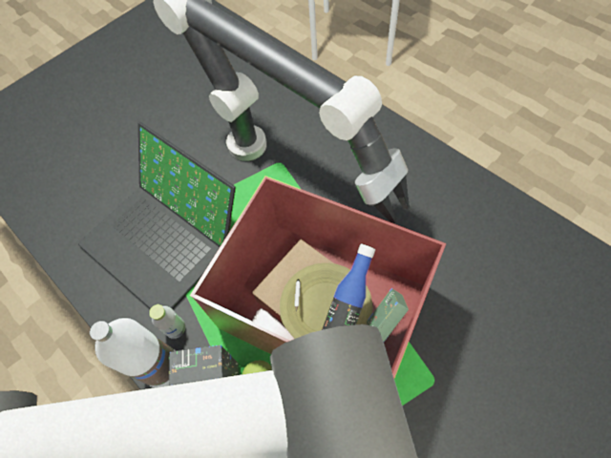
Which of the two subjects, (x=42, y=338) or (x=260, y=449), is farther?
(x=42, y=338)

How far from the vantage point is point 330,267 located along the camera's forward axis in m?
1.014

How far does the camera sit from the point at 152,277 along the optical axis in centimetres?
110.6

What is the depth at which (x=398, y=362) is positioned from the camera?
2.527 ft

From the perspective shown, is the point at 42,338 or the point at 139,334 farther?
the point at 42,338

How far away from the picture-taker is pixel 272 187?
39.07 inches

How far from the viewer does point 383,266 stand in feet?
3.523

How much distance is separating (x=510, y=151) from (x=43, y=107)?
5.984 feet

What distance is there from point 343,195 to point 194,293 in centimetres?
51.1

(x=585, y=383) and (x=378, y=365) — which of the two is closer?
(x=378, y=365)

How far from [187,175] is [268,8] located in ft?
6.117

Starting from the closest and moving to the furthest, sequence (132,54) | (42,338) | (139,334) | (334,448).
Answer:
(334,448), (139,334), (132,54), (42,338)

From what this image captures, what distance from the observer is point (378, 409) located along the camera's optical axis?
0.330 meters

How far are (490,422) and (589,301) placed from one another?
36.9 centimetres

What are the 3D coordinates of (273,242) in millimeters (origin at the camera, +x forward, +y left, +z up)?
(1140, 81, -35)

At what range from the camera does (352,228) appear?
0.982 meters

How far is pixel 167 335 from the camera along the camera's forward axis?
3.357ft

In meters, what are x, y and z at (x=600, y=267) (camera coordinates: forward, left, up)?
(1.057, -0.695, -0.091)

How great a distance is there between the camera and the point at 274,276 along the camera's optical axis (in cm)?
103.0

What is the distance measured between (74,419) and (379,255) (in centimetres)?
71.4

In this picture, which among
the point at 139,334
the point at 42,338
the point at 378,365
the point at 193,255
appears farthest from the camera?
the point at 42,338

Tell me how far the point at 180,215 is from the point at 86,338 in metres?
0.859

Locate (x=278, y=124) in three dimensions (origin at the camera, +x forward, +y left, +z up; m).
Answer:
(1.331, 0.081, 0.310)
